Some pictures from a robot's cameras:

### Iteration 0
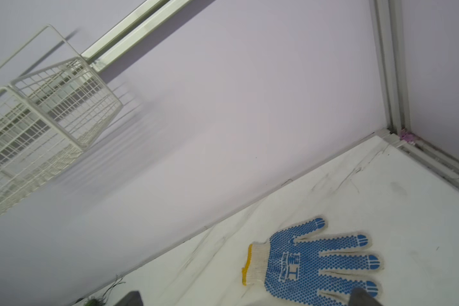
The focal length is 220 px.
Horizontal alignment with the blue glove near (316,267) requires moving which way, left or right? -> right
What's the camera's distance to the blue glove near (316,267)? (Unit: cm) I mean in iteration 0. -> 34.7 centimeters

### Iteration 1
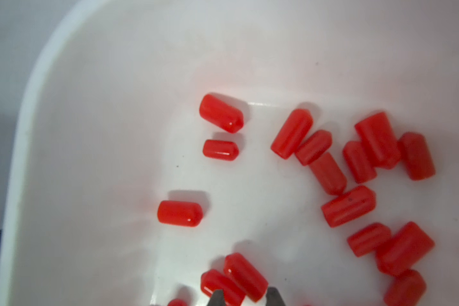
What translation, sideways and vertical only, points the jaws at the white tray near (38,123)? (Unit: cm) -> left: 6.3 centimeters and up: 7.2 centimeters

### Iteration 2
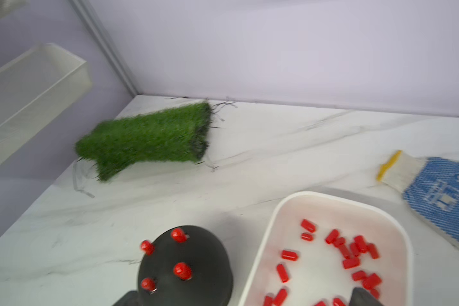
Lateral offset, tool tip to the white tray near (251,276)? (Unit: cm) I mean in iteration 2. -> right: 0.9 centimeters

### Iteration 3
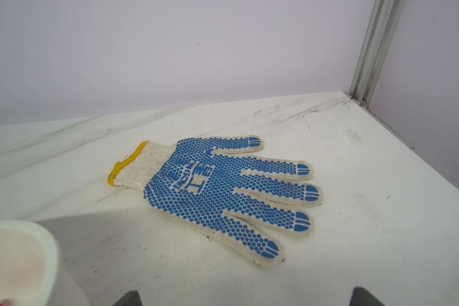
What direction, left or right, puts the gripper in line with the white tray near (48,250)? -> left
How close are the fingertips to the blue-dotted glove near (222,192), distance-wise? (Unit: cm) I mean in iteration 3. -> 13.4 centimeters
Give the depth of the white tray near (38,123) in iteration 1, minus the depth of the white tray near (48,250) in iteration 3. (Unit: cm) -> -4.4 centimeters
